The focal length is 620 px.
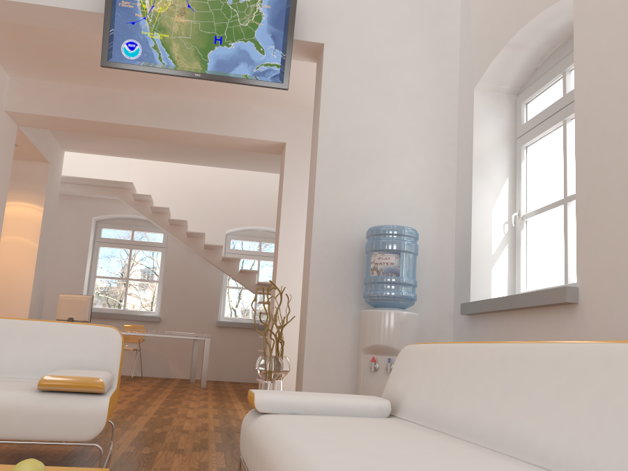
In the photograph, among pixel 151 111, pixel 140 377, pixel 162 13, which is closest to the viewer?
pixel 162 13

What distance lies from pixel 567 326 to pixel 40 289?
770cm

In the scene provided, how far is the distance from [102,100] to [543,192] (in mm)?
4887

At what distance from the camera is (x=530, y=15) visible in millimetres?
3917

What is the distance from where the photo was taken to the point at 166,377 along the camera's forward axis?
10360 millimetres

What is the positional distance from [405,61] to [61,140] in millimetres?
5977

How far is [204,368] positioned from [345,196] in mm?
4797

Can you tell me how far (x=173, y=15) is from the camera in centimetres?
456

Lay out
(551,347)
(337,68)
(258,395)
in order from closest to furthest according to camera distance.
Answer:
(551,347), (258,395), (337,68)

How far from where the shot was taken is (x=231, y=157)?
9313mm

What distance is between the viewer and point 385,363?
13.6ft

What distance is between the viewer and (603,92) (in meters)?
3.08

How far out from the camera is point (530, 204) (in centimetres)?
462

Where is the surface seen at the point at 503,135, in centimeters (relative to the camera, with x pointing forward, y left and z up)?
(469, -143, 76)

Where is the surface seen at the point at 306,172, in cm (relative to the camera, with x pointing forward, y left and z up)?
(726, 9, 74)

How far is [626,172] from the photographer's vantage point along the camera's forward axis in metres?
2.85

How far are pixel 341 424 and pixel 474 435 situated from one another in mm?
447

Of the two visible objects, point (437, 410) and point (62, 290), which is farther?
point (62, 290)

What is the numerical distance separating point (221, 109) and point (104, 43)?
2.76 meters

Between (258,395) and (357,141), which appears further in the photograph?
(357,141)

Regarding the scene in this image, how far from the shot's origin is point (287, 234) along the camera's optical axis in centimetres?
710

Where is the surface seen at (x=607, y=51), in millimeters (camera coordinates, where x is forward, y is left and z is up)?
(3081, -1446, 903)
